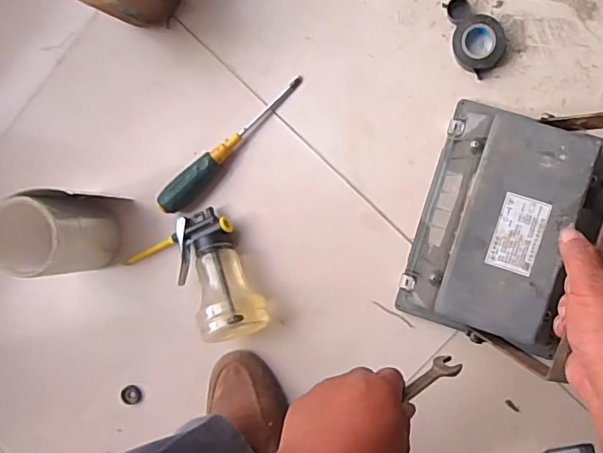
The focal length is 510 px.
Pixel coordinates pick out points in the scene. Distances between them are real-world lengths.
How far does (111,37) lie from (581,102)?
0.56m

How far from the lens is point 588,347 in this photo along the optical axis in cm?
30.4

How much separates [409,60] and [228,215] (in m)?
0.29

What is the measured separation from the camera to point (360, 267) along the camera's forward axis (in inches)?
24.70

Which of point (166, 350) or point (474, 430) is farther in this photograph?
point (166, 350)

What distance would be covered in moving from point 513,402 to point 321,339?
0.25 m

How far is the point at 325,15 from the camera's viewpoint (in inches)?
24.88

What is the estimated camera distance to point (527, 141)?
1.349 ft

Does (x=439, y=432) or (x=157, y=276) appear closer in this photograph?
(x=439, y=432)

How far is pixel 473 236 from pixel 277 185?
298 millimetres

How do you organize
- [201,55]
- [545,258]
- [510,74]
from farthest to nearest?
[201,55] → [510,74] → [545,258]

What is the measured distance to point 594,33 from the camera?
0.53 m

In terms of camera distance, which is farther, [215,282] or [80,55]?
[80,55]

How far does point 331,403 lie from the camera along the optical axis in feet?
1.18

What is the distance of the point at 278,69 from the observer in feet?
2.13

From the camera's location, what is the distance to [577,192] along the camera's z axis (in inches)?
15.50

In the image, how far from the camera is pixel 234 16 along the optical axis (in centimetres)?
66.5

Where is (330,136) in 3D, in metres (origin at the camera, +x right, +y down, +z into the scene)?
(0.039, -0.107, 0.637)

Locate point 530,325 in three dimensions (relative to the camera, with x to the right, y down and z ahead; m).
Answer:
(0.195, 0.085, 0.406)

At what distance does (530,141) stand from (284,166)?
0.32 meters

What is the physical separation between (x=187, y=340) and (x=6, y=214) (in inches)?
9.25

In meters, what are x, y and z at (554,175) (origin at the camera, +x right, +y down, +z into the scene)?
(0.212, -0.043, 0.400)

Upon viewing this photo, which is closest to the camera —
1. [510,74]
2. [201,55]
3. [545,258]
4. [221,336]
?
[545,258]
